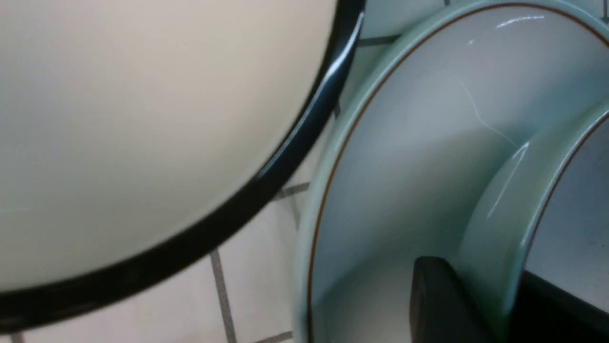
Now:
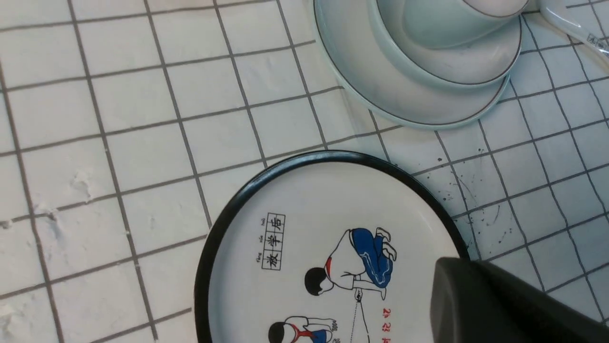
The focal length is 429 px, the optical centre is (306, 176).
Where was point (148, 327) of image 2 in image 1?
out of view
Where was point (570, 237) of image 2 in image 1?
out of view
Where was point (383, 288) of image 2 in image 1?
out of view
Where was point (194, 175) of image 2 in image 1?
out of view
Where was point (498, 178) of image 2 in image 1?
out of view
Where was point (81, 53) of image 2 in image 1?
out of view
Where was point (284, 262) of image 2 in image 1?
out of view
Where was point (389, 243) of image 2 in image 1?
out of view
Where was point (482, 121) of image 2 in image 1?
out of view
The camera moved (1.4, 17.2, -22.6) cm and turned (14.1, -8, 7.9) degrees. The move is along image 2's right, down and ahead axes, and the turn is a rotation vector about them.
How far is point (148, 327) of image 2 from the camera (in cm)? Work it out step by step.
Match in image 1: out of view, so can't triangulate
Depth ~ 25.0 cm
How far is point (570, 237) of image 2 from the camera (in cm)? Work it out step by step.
Match in image 1: out of view, so can't triangulate
Depth ~ 36.1 cm
